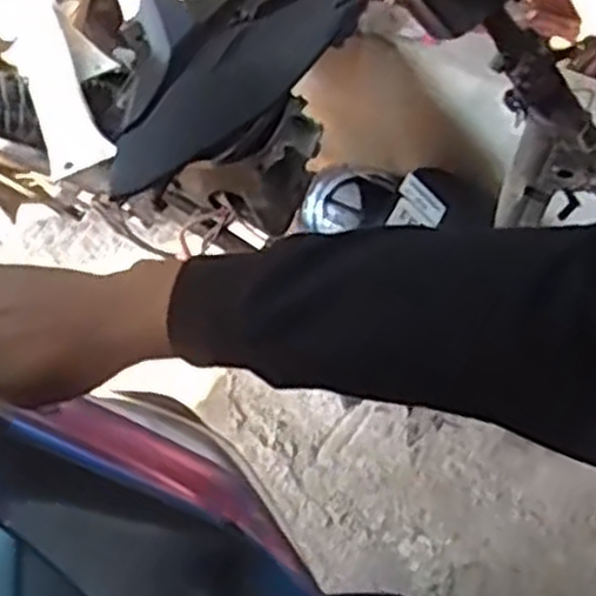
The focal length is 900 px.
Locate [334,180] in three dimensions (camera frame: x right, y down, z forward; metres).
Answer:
(0.059, -0.190, 1.444)

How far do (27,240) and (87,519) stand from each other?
130.0 cm

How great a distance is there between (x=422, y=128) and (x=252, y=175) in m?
0.36

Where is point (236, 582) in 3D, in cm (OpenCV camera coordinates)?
(-3.9, 17.7, 57.6)

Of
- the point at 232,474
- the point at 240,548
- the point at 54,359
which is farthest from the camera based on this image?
the point at 232,474

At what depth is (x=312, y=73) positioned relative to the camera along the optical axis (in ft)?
4.74

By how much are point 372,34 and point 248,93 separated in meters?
0.24

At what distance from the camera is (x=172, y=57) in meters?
1.23

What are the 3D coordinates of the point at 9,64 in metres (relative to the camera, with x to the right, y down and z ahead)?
(-0.477, -0.387, 1.450)

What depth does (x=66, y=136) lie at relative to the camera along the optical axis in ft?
4.19

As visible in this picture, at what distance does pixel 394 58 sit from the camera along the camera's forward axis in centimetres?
140.8

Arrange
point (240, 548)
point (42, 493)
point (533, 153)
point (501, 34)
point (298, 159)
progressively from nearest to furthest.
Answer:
point (42, 493), point (240, 548), point (501, 34), point (533, 153), point (298, 159)

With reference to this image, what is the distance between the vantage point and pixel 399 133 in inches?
58.96

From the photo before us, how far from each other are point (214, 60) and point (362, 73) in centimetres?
26.7

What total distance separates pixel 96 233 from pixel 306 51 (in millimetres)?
604

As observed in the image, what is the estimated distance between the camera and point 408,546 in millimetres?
1429

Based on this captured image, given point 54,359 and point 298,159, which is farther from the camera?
point 298,159

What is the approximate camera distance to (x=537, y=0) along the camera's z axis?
2.04 m

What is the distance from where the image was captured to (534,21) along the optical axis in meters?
2.12

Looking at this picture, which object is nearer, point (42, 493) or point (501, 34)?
point (42, 493)

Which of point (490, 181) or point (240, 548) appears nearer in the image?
point (240, 548)

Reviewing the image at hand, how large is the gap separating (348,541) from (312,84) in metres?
0.73

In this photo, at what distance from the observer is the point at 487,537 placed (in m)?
1.47
